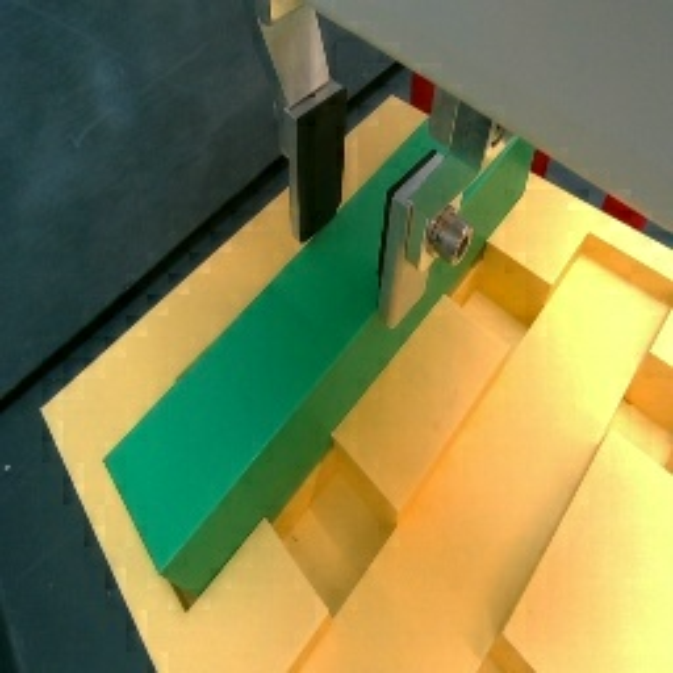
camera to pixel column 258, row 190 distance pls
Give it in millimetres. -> 313 millimetres
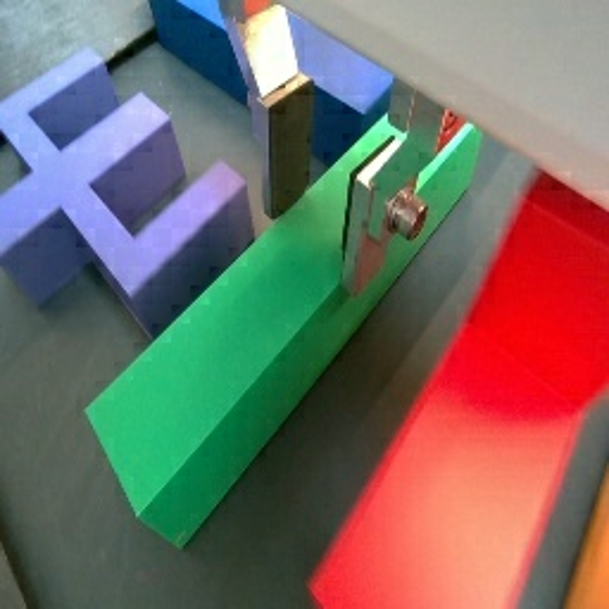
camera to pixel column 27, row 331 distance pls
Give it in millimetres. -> 185 millimetres
